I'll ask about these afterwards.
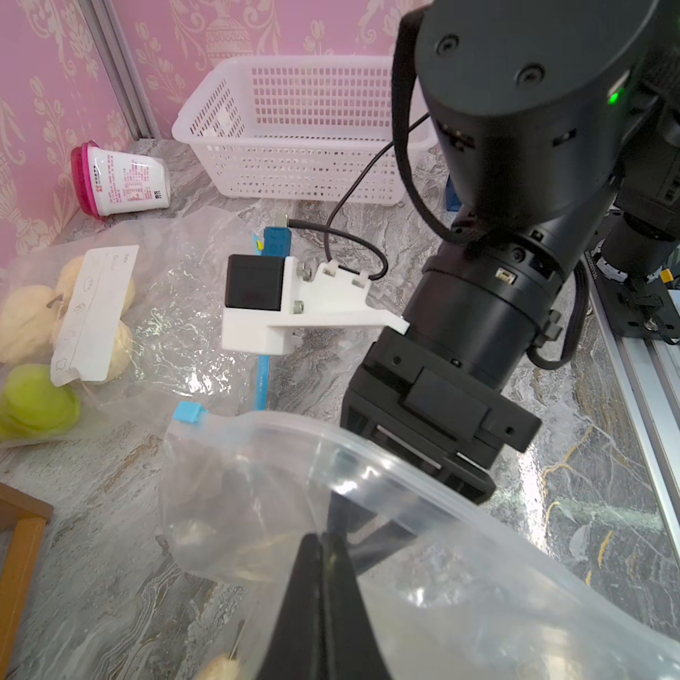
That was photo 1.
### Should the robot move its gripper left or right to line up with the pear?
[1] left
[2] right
[1] left

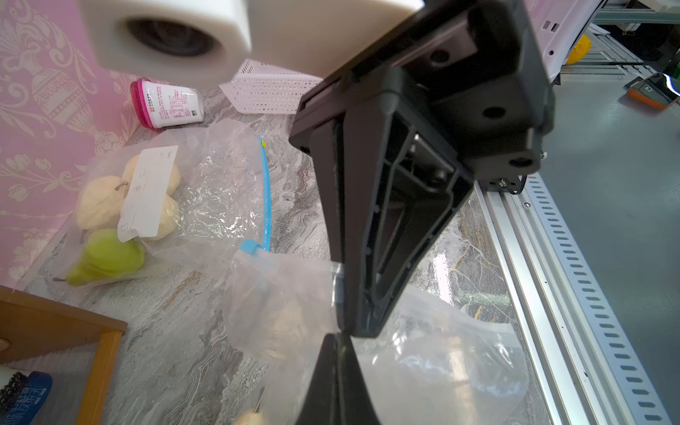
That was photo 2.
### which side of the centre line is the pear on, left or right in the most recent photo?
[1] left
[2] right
[1] left

